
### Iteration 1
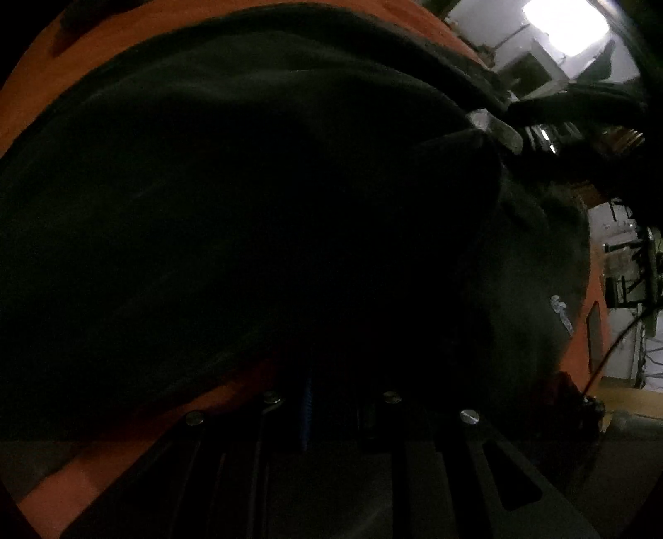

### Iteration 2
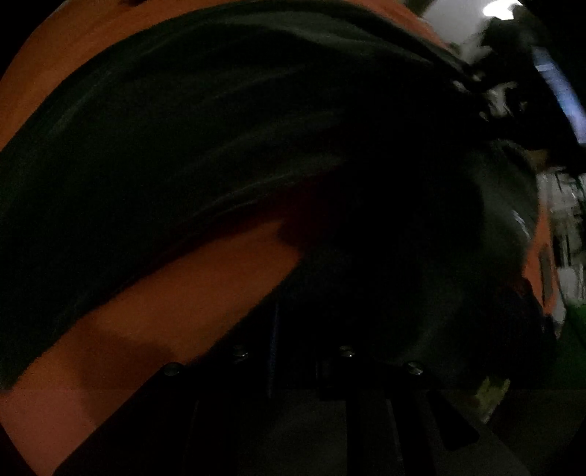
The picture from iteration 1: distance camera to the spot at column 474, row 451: 1.8 inches
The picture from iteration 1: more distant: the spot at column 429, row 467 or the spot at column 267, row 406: the spot at column 267, row 406
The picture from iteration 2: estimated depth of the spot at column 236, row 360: 2.8 inches
